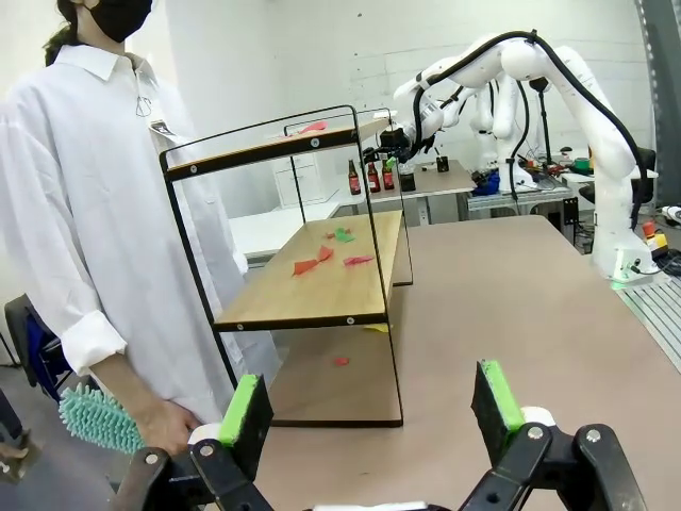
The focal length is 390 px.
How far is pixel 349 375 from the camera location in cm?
55.7

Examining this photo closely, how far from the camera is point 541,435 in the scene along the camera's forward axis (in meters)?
0.088

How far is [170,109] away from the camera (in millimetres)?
627

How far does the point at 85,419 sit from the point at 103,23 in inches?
26.91

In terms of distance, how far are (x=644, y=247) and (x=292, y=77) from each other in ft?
10.543

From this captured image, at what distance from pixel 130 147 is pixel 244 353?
42.6 centimetres

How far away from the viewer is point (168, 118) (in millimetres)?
612

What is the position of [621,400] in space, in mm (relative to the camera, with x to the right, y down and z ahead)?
(346, 174, 373)

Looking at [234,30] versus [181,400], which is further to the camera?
[234,30]

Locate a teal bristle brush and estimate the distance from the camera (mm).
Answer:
[99, 417], 539 mm

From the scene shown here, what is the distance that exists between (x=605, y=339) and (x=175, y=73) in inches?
91.13

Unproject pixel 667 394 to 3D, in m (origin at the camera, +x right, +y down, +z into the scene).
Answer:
(0.414, 0.171, 0.349)

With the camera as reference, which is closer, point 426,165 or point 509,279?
point 509,279

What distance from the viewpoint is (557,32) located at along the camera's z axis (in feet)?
9.022

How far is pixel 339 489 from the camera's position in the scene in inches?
14.41

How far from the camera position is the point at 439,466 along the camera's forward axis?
1.215ft

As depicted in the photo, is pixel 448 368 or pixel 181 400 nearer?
pixel 448 368

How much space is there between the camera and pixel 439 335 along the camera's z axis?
608mm
